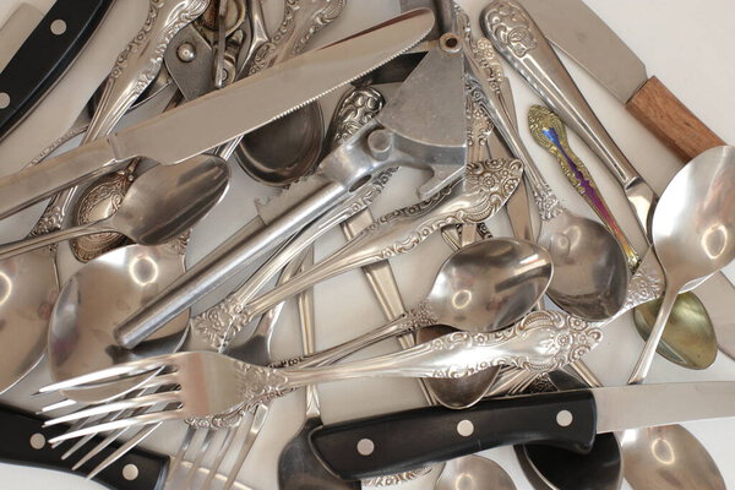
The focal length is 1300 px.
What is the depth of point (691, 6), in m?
0.507
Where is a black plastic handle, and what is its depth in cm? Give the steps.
Pixel: (453, 434)
Opposite edges: (316, 453), (595, 412)
Size in pixels = √((595 − 316)² + (453 − 412)²) = 282 px
Physical size ≈ 10.0 cm
Depth = focal length × physical size / size in pixels = 1300 × 10.0 / 282 = 46.1 cm
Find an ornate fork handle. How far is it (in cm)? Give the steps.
Pixel: (442, 355)
Opposite edges: (237, 388), (600, 333)
Size in pixels = √((600 − 237)² + (388 − 333)²) = 367 px
Physical size ≈ 12.9 cm
Depth = focal length × physical size / size in pixels = 1300 × 12.9 / 367 = 45.7 cm
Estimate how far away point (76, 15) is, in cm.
48.7
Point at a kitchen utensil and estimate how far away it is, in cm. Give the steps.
Pixel: (260, 381)
Opposite edges: (54, 406), (598, 337)
Size in pixels = √((598 − 54)² + (406 − 337)²) = 548 px
Physical size ≈ 19.1 cm
Depth = focal length × physical size / size in pixels = 1300 × 19.1 / 548 = 45.3 cm
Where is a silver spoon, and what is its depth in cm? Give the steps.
Pixel: (561, 228)
Opposite edges: (456, 7), (608, 316)
Size in pixels = √((608 − 456)² + (316 − 7)²) = 344 px
Physical size ≈ 12.8 cm
Depth = focal length × physical size / size in pixels = 1300 × 12.8 / 344 = 48.4 cm
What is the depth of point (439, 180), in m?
0.464
